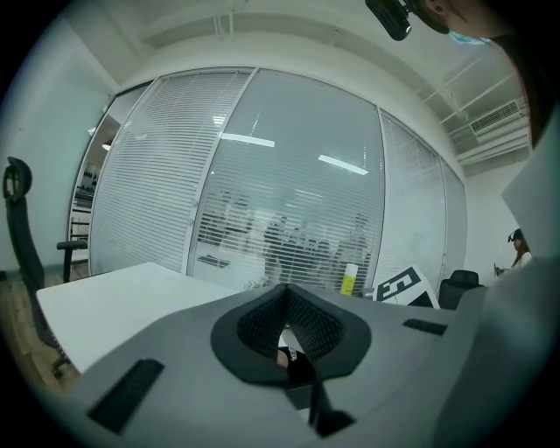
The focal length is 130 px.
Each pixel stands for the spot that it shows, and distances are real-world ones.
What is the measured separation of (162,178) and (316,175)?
88.4cm

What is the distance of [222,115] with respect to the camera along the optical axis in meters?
0.651

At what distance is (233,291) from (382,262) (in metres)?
0.896

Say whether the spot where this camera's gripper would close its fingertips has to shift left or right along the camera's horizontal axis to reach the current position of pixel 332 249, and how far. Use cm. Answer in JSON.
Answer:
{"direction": "right", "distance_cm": 26.6}

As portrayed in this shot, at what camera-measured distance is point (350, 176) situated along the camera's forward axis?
71.7 centimetres

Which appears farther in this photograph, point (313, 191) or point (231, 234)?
point (313, 191)

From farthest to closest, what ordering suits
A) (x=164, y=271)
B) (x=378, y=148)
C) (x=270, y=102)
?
(x=378, y=148)
(x=270, y=102)
(x=164, y=271)

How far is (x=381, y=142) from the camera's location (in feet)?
2.551

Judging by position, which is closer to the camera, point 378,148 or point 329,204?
point 329,204

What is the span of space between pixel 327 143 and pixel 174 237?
102.5 centimetres

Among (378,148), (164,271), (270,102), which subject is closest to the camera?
(164,271)

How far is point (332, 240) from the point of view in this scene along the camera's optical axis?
68.0 cm

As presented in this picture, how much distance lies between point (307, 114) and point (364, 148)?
448 mm

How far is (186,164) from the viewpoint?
60.9 cm

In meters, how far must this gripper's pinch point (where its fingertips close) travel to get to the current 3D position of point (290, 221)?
0.554

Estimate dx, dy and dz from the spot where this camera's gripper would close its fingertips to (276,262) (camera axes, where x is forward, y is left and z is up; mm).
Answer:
(531, 29, -153)

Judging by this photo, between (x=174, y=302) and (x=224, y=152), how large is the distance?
2.386 feet

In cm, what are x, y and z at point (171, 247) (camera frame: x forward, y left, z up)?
(57.1, 57.9, -13.4)

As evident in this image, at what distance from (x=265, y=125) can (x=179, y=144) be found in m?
0.532

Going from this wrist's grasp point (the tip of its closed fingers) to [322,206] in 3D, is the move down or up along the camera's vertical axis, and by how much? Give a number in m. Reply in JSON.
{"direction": "up", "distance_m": 0.138}

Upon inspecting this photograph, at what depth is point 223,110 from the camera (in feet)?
2.146

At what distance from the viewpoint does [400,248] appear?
2.412ft

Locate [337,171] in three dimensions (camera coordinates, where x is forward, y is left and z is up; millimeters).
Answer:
(709, -328, 291)

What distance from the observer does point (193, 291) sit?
1.494 ft

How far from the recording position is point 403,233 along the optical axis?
0.748 m

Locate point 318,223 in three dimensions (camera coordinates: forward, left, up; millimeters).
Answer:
(676, -198, -9)

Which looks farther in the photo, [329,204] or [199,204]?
[329,204]
